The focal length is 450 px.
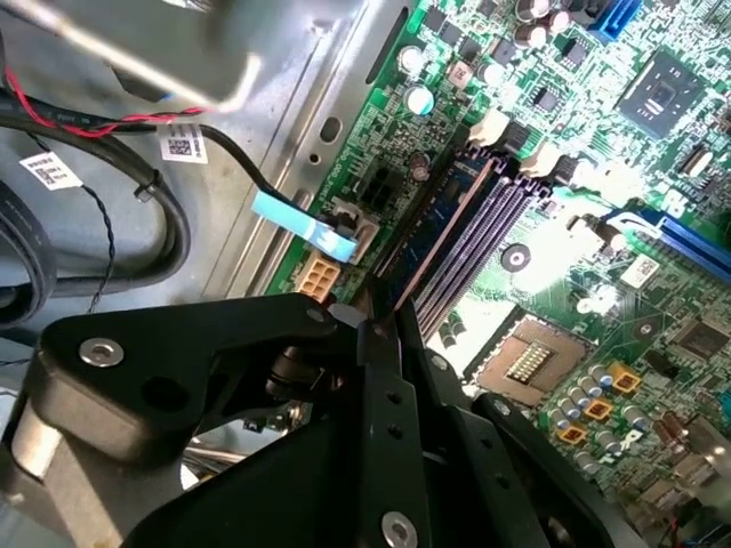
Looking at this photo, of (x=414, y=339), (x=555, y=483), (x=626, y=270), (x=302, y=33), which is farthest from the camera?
(x=626, y=270)

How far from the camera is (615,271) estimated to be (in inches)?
7.30

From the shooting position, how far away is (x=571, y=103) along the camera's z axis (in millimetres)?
151

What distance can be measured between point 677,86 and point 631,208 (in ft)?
0.146

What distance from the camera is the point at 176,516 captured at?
5.2cm

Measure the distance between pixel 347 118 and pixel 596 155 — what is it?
0.296 feet

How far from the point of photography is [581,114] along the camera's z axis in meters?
0.153

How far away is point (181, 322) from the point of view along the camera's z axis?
0.077 metres

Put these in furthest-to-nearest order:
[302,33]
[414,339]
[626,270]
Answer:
[626,270] > [302,33] > [414,339]

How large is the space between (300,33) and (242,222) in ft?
0.235

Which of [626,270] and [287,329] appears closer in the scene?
[287,329]

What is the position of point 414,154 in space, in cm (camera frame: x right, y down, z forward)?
(1.7, -4.1, 15.7)

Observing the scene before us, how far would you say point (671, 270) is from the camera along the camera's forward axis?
18.7 cm

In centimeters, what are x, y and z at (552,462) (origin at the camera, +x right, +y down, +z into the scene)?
(3.8, 3.9, 9.1)

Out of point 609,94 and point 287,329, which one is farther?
point 609,94

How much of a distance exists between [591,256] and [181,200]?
0.532ft

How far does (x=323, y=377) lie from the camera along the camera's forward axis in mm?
103

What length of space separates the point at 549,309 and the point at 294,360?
0.133m

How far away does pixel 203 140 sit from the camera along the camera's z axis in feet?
0.522

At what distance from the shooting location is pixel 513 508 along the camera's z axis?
0.221 ft

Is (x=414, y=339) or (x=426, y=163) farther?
(x=426, y=163)

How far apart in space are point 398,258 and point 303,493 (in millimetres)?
109

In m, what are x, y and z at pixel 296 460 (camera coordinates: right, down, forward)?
(-0.010, 0.028, 0.066)
